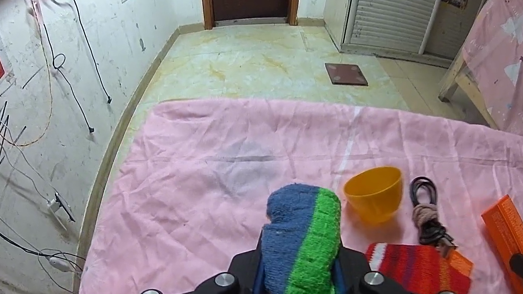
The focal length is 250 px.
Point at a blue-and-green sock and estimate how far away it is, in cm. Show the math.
Position in the image: (303, 248)
Edge pixels: (261, 247), (337, 255)
Apparent size = sqrt((337 - 261)^2 + (255 - 247)^2) = 76 px
True size ≈ 3.0 cm
Depth = focal length * true size / apparent size = 250 * 3.0 / 76 = 9.9 cm
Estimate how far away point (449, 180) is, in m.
0.199
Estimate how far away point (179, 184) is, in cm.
17.4
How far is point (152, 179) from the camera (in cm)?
17.4
